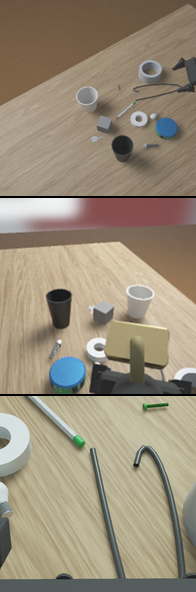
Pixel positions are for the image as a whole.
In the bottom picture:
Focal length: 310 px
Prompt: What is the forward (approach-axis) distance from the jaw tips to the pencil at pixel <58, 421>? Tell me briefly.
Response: About 21.6 centimeters.

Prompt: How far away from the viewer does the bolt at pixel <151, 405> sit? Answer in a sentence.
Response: That's 36.4 centimeters.

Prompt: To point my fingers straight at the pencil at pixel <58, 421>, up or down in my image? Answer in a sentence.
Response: Go up.

